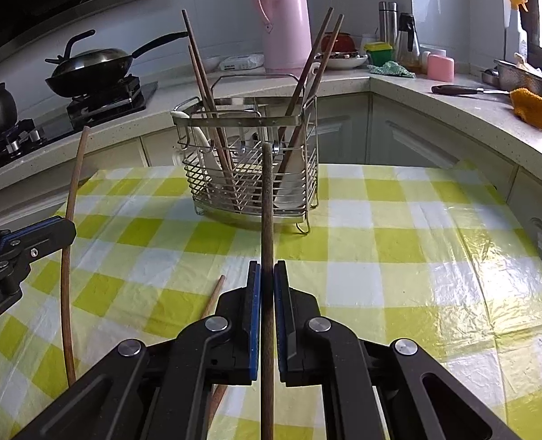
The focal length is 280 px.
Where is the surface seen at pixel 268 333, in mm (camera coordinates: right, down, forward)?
(-1, 50, 115)

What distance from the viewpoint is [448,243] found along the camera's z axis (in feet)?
0.949

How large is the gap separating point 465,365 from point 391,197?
0.838ft

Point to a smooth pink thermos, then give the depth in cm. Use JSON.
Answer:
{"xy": [286, 19], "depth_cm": 55.1}

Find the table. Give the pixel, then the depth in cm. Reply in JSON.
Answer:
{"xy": [420, 266], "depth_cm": 27.1}

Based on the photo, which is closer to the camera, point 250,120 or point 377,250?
point 250,120

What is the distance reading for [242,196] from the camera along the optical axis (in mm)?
332

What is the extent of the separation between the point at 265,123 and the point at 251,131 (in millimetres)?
30

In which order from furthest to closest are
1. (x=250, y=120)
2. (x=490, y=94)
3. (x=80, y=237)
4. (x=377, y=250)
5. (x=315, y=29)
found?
(x=315, y=29) > (x=490, y=94) > (x=80, y=237) > (x=377, y=250) > (x=250, y=120)

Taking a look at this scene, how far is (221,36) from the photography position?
94.0 cm

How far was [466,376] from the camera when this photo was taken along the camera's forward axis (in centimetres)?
16.6

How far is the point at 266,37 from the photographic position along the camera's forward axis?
0.600 metres

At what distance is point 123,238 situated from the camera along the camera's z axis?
0.354 metres

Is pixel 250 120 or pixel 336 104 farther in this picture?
pixel 336 104

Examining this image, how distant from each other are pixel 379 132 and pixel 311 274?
56.6 cm

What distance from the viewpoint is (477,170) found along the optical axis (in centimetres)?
40.5

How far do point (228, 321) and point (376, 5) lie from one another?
3.562 ft

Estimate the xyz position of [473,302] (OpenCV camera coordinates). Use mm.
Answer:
(210, 89, 221)

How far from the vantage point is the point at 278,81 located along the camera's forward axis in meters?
0.615
